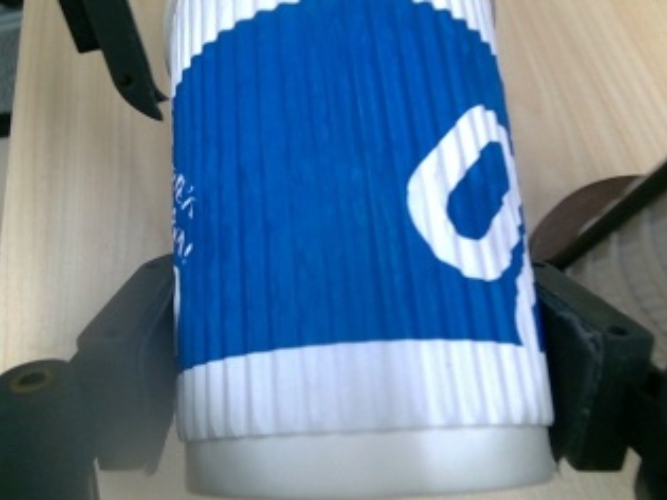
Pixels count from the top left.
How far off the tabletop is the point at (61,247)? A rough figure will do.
Its height is 0 cm.

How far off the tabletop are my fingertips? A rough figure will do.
The drop is 7 cm.

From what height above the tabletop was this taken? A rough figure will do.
The camera is at 18 cm.

